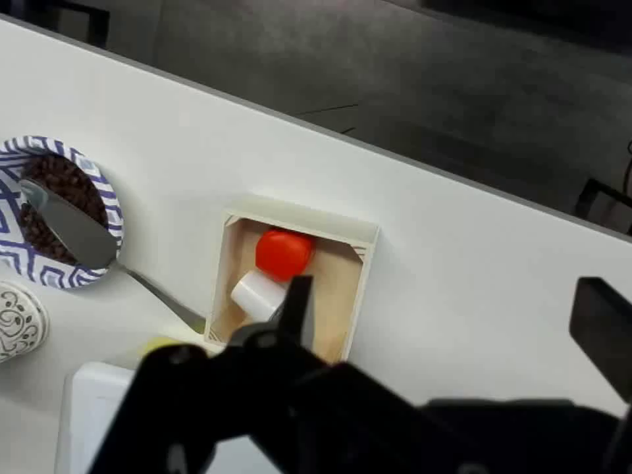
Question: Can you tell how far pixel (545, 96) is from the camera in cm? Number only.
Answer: 120

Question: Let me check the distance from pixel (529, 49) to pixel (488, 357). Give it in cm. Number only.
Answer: 100

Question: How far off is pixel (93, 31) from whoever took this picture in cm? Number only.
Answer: 133

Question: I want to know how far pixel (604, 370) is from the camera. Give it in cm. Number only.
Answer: 13

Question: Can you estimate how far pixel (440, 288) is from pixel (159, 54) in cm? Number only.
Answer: 125

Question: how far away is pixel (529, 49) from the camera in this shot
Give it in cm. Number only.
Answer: 118

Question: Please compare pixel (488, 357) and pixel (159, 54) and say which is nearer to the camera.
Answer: pixel (488, 357)

